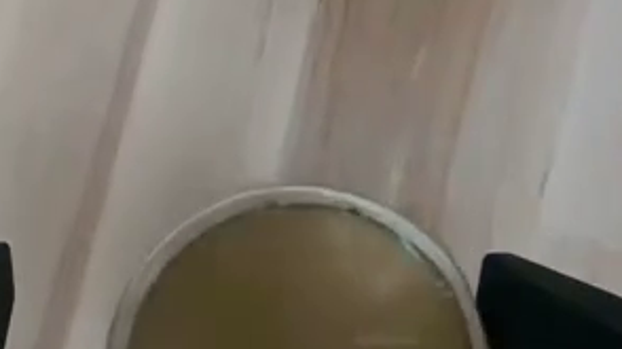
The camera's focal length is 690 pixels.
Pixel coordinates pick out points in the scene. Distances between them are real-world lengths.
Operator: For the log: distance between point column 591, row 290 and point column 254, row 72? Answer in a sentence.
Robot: The distance of point column 591, row 290 from point column 254, row 72 is about 5.5 inches.
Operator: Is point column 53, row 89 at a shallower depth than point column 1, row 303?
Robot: no
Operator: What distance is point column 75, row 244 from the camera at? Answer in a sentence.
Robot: Relative to the camera, point column 75, row 244 sits at a depth of 8.2 inches.
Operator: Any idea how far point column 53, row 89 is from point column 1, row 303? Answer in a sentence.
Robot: In the real scene, point column 53, row 89 and point column 1, row 303 are separated by 5.0 inches, point to point.
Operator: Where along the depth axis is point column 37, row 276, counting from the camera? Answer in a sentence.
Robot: The picture puts point column 37, row 276 at a depth of 8.1 inches.
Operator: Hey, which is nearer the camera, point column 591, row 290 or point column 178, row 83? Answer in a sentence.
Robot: Comparing how far point column 591, row 290 and point column 178, row 83 are from the camera, the nearer is point column 591, row 290.
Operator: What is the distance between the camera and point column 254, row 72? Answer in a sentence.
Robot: The distance from the camera to point column 254, row 72 comes out to 8.5 inches.
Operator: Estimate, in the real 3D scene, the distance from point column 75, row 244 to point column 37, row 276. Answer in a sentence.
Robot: The straight-line distance between point column 75, row 244 and point column 37, row 276 is 0.6 inches.
